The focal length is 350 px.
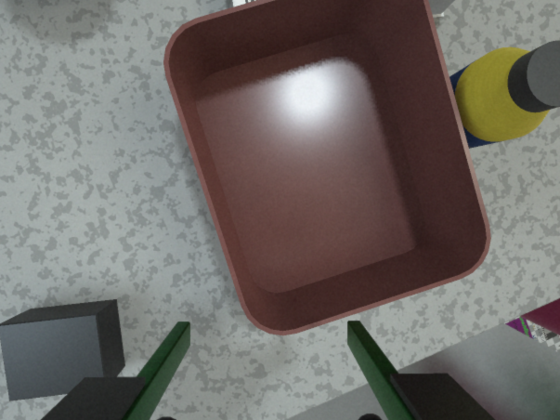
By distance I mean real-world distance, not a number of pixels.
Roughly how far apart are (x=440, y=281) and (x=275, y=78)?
0.18 metres

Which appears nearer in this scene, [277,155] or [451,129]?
[451,129]

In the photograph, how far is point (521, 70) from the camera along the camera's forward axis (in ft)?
0.55

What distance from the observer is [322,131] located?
10.35 inches

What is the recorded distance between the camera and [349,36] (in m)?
0.26

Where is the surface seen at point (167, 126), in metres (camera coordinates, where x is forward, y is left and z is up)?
(0.260, 0.083, 0.061)

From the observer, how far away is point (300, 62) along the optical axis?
26.0cm

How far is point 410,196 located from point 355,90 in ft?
0.29

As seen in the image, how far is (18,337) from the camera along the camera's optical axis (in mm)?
229

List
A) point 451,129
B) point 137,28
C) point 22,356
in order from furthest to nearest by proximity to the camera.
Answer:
point 137,28 > point 22,356 > point 451,129

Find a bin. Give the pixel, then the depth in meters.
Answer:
(328, 151), 0.264 meters

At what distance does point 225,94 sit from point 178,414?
0.24m

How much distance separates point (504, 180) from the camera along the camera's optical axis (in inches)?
10.83

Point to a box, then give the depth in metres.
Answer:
(60, 347), 0.231 metres

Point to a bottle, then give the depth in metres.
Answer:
(514, 90), 0.172 metres

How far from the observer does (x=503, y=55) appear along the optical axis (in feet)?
0.61

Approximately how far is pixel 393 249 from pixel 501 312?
104mm

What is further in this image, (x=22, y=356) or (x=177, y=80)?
(x=22, y=356)

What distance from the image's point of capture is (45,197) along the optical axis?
0.26 metres

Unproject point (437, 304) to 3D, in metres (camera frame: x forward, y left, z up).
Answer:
(0.277, -0.124, -0.074)
